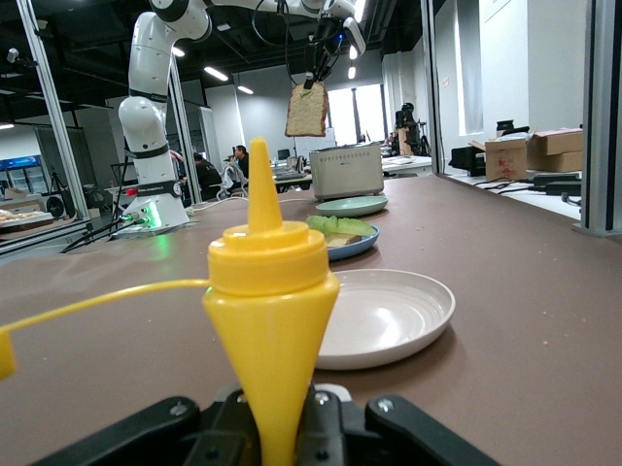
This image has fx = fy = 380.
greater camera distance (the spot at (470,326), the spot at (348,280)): the spot at (348,280)
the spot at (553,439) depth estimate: 21.3 centimetres
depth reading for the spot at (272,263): 10.4 centimetres
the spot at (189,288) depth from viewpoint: 56.7 centimetres
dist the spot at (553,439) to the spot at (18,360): 49.2 centimetres
